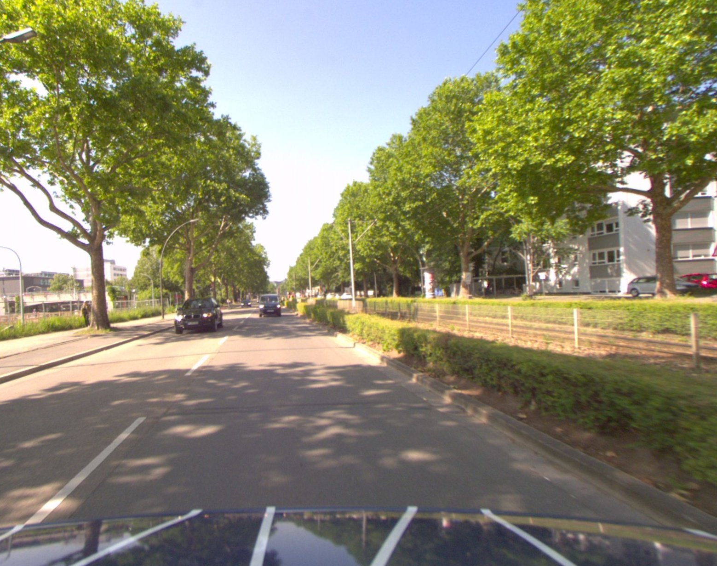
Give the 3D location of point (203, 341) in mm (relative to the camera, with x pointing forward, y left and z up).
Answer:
(15756, 6301, -2342)

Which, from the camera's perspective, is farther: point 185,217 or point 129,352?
point 185,217

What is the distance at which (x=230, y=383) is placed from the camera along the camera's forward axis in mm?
7714

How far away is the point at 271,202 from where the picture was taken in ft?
140

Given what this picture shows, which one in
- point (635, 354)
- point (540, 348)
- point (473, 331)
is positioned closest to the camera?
point (635, 354)

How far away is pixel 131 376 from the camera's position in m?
8.75

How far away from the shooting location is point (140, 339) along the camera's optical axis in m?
17.5

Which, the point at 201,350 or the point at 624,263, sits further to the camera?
the point at 624,263

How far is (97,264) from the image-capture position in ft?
63.2

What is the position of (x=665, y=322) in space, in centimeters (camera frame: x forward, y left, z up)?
(1221, -731, -101)

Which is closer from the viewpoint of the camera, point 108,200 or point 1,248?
point 1,248

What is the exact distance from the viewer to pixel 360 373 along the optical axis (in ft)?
29.5

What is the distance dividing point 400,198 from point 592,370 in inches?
1407

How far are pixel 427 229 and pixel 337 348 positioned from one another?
35.0 metres

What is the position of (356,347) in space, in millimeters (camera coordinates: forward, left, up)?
(12402, 207, -1894)

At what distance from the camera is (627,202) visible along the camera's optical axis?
4494 cm

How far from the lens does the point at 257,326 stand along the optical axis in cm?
2258

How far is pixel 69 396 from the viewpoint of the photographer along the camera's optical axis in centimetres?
689

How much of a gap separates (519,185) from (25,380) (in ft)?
90.3

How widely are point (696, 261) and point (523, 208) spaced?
2762 cm

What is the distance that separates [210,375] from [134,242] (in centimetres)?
3680

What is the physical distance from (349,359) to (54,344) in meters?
12.1

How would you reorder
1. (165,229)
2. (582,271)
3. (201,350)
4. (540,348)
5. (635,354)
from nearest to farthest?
(635,354), (540,348), (201,350), (165,229), (582,271)
